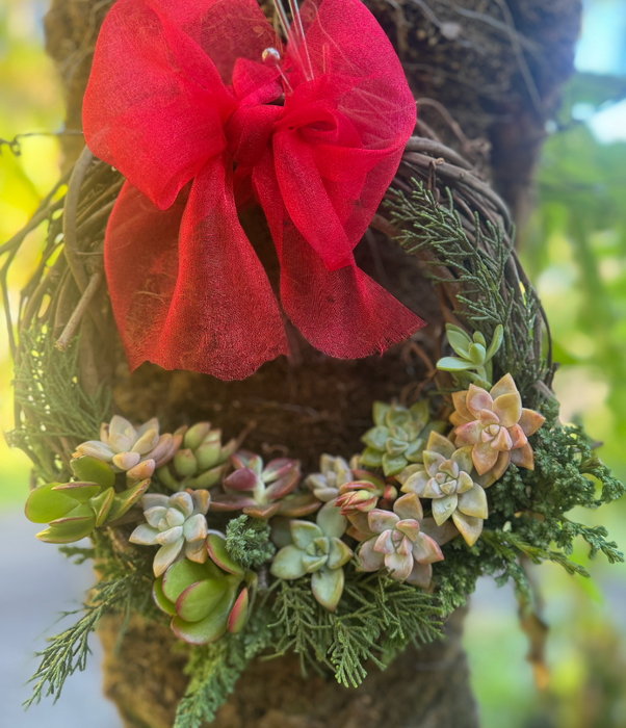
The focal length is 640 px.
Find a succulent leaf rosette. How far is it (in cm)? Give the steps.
Pixel: (80, 502)
Endpoints: (29, 520), (149, 479)
Size in pixels = √((149 - 29)² + (520 - 479)²) = 127 px
Physical size ≈ 6.7 cm
Depth = focal length × physical size / size in pixels = 640 × 6.7 / 127 = 33.8 cm
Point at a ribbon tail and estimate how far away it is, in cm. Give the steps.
Pixel: (190, 282)
Endpoints: (128, 184), (234, 378)
Size in pixels = √((234 - 128)² + (378 - 184)²) = 221 px
Physical size ≈ 11.5 cm
Depth = focal length × physical size / size in pixels = 640 × 11.5 / 221 = 33.3 cm
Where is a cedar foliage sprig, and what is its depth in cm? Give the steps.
Pixel: (475, 276)
Endpoints: (413, 180), (544, 371)
Size in pixels = √((544 - 413)² + (371 - 180)²) = 232 px
Physical size ≈ 12.8 cm
Depth = focal length × physical size / size in pixels = 640 × 12.8 / 232 = 35.3 cm
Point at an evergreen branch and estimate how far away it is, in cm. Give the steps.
Pixel: (78, 635)
Endpoints: (24, 705), (134, 571)
Size in pixels = √((134 - 24)² + (705 - 571)²) = 173 px
Physical size ≈ 9.2 cm
Depth = focal length × physical size / size in pixels = 640 × 9.2 / 173 = 34.0 cm
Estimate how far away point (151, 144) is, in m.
0.315
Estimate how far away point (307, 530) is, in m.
0.368
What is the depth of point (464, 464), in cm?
34.6
